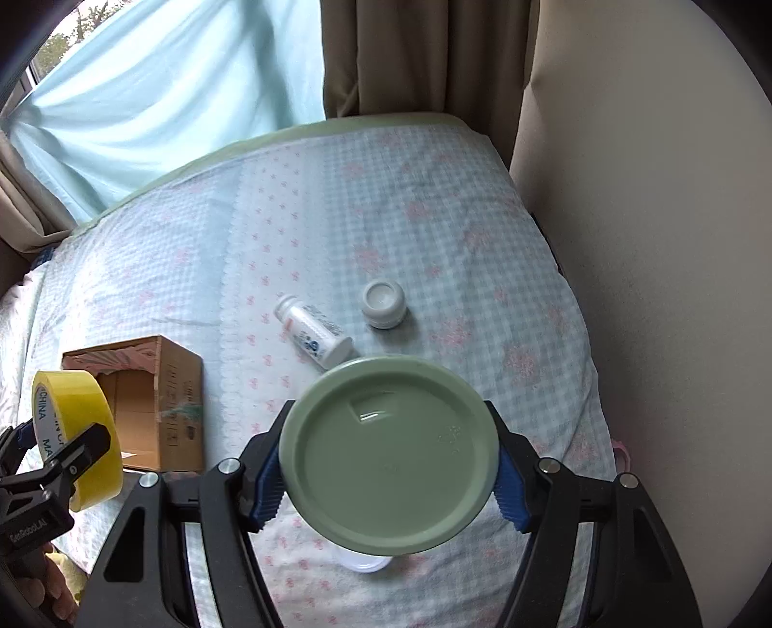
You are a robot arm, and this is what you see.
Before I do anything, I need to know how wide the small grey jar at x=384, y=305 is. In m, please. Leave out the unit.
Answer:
0.052
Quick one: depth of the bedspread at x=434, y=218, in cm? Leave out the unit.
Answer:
43.2
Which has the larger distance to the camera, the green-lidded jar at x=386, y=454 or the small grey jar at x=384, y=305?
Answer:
small grey jar
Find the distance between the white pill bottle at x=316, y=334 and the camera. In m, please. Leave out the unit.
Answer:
0.333
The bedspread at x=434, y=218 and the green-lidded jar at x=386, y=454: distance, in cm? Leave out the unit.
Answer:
41.6
